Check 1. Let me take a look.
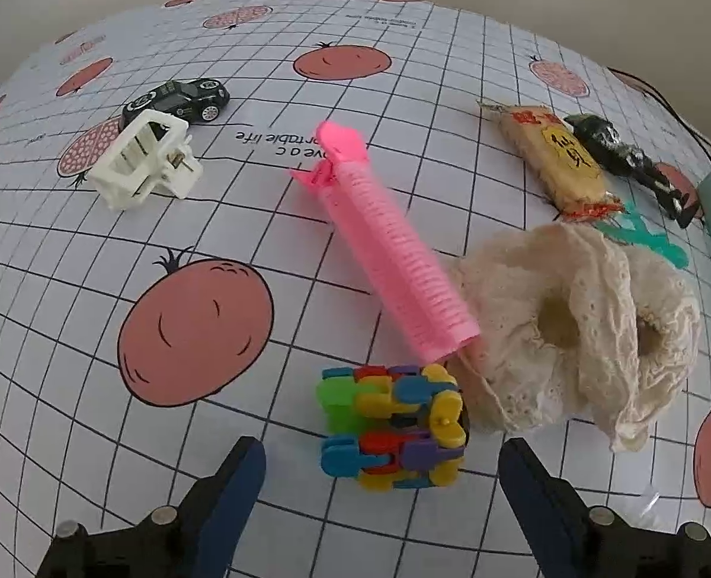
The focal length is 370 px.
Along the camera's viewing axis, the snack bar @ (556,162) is 0.163 metres out.
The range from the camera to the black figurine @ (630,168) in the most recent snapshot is 0.172 metres.
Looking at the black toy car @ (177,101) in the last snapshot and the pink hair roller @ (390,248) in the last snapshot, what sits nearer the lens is the pink hair roller.
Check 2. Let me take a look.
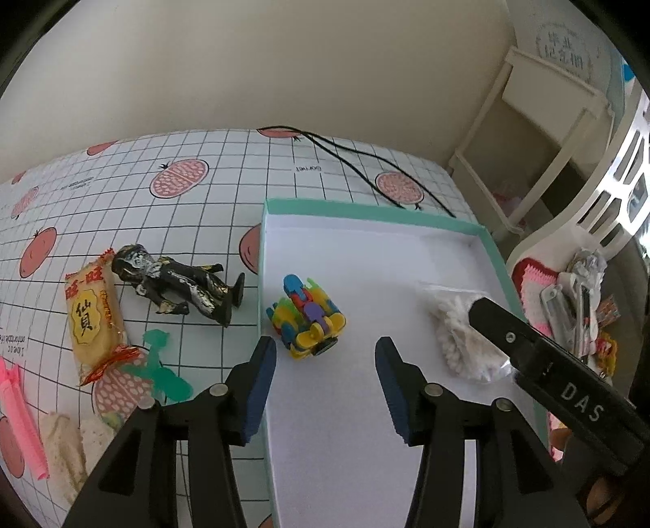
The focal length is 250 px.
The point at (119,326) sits 0.123 metres from the camera.
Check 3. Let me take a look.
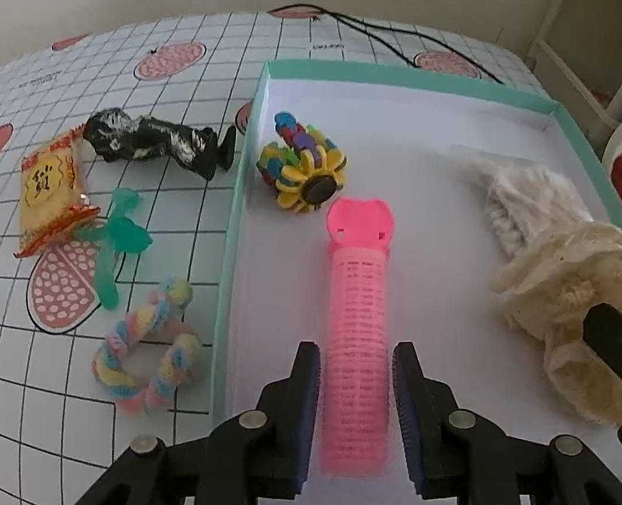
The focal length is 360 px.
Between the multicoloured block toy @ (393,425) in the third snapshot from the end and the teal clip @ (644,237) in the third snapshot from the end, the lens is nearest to the multicoloured block toy.
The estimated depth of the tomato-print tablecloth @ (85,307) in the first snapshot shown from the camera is 0.141 metres.
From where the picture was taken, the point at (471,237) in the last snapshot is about 0.179 metres away.
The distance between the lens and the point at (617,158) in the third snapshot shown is 0.222 metres.
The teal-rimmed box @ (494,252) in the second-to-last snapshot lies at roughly 0.222 metres from the camera.
